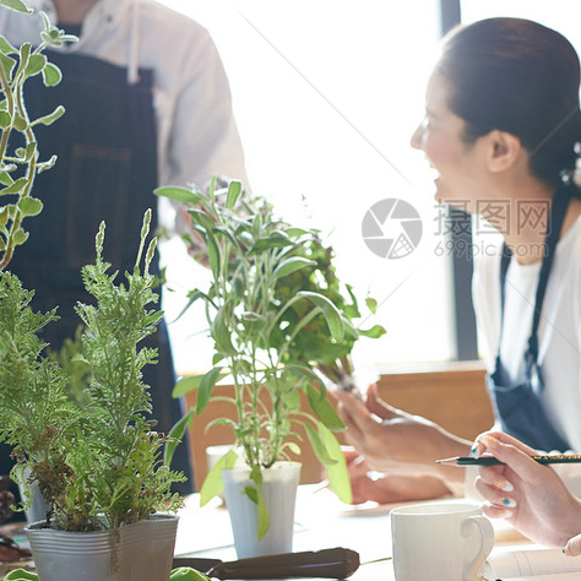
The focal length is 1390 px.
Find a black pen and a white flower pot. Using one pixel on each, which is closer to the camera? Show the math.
Black pen: at (537, 460), depth ≈ 145.4 cm
White flower pot: at (106, 552), depth ≈ 109.6 cm
Compare the depths: 109.6 < 145.4
Answer: white flower pot
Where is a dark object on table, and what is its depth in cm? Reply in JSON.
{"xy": [280, 564], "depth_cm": 129.4}
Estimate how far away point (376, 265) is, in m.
1.89
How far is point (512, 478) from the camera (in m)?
1.48
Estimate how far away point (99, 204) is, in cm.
176.7
